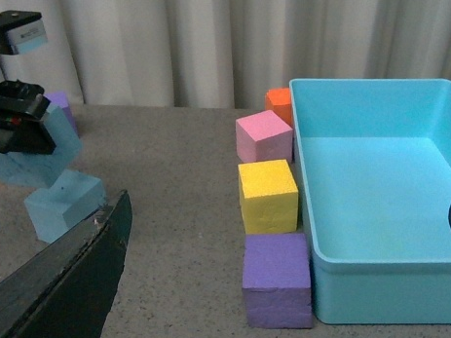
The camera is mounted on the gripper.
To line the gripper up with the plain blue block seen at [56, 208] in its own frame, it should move 8.3 inches left and 8.6 inches down.
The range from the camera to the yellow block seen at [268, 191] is 16.8 inches.
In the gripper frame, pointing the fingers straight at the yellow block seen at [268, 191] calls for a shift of 0.4 inches right and 8.6 inches down.
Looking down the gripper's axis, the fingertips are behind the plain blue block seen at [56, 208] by 8.8 inches.
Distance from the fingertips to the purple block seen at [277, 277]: 10.4 inches.
